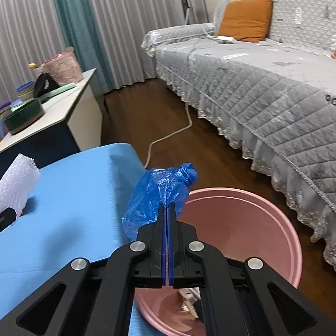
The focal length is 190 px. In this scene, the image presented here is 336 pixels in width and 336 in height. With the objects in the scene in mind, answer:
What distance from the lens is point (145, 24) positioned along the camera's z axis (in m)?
1.687

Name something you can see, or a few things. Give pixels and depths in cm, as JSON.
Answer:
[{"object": "pink bin", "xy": [274, 232], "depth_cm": 25.9}, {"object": "grey quilted sofa", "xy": [289, 91], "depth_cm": 34.8}]

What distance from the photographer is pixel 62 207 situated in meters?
0.303

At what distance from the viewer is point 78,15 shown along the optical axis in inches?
53.03

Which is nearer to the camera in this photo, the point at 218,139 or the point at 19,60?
the point at 218,139

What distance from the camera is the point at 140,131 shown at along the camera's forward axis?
3.728ft

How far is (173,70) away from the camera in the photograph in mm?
1128

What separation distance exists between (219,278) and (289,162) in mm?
488

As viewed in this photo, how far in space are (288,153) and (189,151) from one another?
50.4 cm

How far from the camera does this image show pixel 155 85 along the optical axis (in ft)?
6.181

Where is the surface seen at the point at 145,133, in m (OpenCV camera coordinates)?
(-0.133, -0.206, 1.107)

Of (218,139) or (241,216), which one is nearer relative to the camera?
(241,216)

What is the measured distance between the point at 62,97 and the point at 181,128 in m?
0.664

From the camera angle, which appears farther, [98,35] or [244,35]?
[98,35]

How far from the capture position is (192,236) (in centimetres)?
9.0

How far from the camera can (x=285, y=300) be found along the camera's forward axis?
46 millimetres

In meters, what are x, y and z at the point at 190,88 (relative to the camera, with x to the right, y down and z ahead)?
(0.125, -0.432, 0.964)

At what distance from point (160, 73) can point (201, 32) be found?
607mm
